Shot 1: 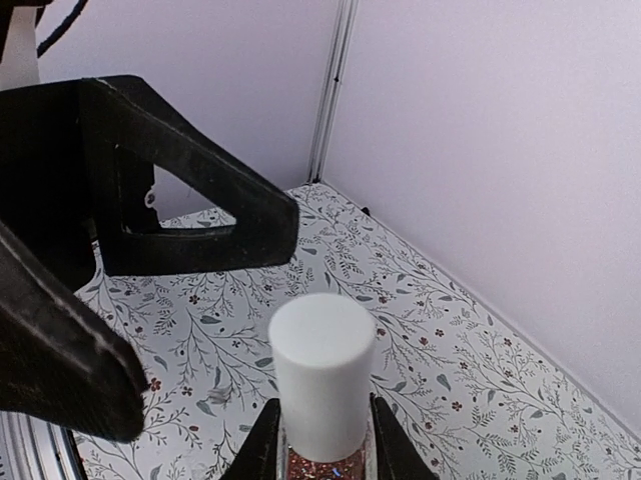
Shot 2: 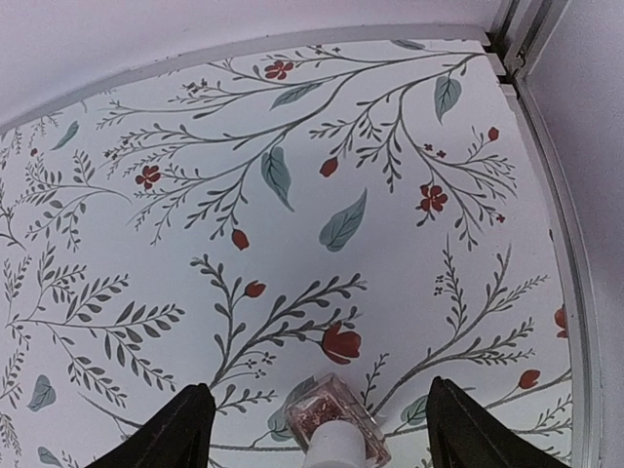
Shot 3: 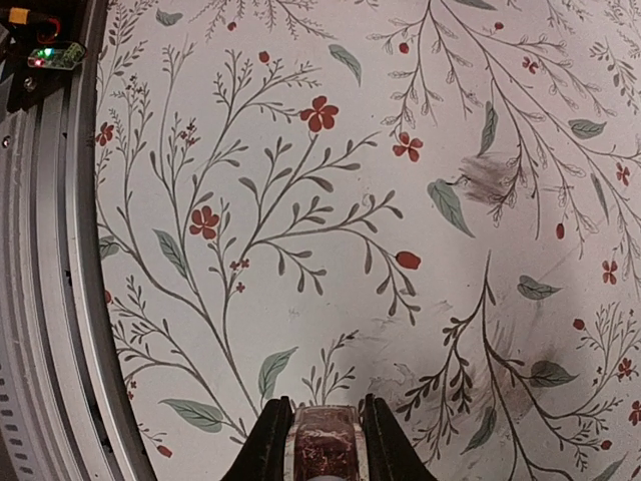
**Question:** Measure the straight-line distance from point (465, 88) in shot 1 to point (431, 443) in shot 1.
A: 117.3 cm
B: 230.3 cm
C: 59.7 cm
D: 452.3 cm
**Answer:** C

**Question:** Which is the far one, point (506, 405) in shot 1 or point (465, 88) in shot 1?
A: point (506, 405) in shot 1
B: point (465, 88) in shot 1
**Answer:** B

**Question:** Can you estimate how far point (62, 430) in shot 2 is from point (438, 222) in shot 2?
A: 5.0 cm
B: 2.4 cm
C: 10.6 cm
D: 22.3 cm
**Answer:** D

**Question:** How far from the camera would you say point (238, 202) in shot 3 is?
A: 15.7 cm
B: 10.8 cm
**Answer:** A

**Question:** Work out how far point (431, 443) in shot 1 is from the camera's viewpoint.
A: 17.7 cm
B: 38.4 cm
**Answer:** B

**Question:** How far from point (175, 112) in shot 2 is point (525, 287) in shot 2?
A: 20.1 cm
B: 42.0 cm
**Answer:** A

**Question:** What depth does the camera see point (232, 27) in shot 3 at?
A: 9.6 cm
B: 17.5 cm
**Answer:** B

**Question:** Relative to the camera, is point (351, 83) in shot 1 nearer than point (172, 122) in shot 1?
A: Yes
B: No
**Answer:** B

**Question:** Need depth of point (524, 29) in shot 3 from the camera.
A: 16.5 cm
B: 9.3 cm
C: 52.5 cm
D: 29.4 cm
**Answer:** A

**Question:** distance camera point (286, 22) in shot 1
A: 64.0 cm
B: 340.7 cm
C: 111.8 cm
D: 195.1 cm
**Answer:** A

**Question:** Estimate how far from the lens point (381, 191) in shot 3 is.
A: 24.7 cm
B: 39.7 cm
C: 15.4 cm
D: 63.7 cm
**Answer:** C

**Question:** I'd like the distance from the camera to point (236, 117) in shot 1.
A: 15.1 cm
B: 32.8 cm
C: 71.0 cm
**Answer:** C

